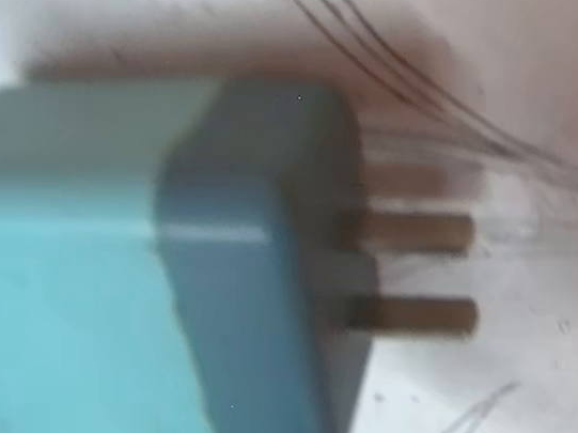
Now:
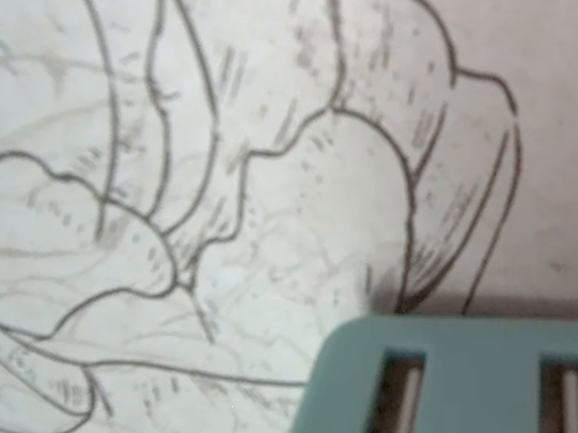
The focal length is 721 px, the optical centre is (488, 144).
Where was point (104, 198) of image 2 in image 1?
out of view
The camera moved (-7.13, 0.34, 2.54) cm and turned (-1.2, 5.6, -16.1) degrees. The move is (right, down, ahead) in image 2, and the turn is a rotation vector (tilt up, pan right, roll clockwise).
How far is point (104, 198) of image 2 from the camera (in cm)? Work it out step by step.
Match in image 1: out of view, so can't triangulate
Estimated depth ≈ 8.9 cm
